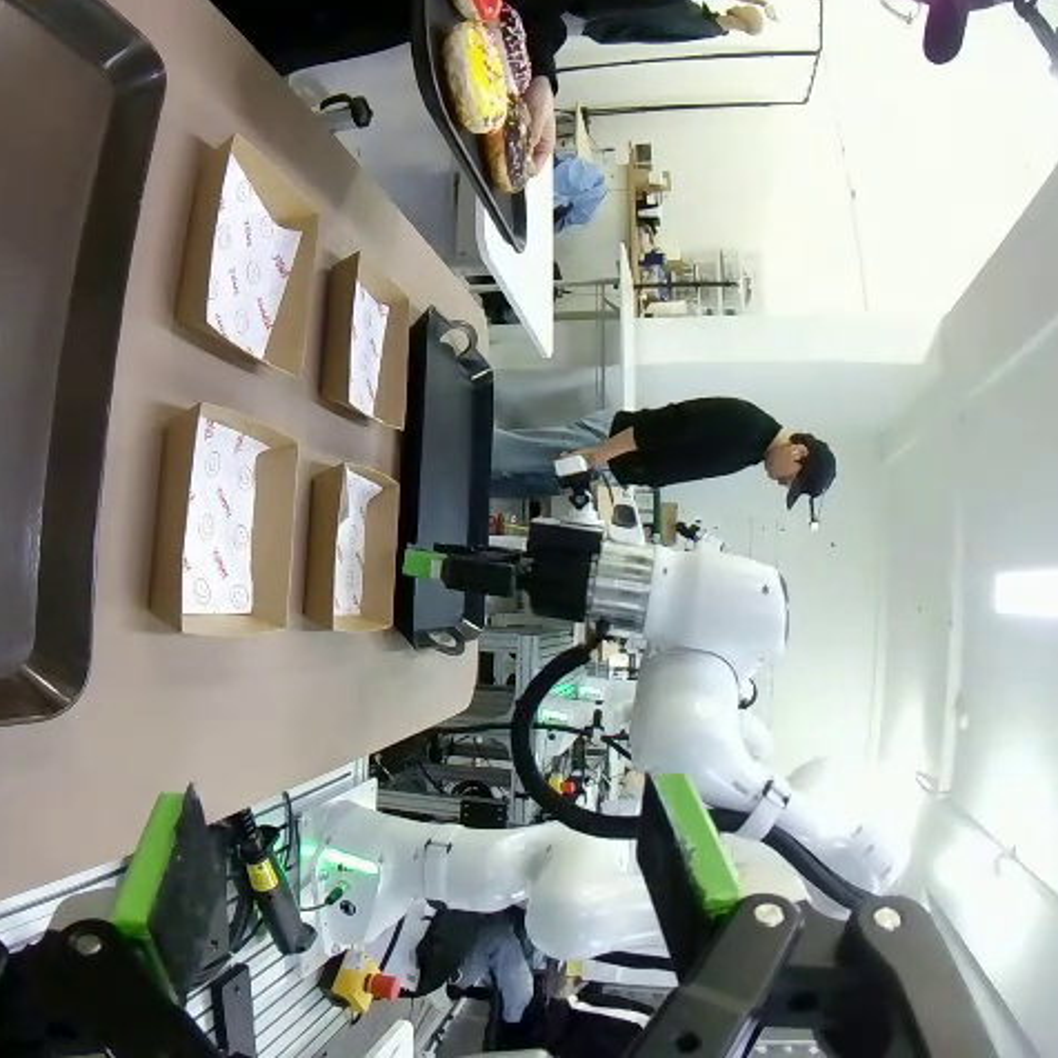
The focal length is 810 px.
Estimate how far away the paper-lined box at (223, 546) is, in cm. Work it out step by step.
Actual size: about 15.5 cm
Edge pixels: (216, 633), (236, 414)
Apparent size = sqrt((236 - 216)^2 + (633 - 414)^2) = 220 px
Distance from the camera = focal length * actual size / apparent size = 810 * 15.5 / 220 = 57.1 cm
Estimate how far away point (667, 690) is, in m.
0.68
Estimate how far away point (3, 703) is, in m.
0.34
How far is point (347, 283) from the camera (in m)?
0.69
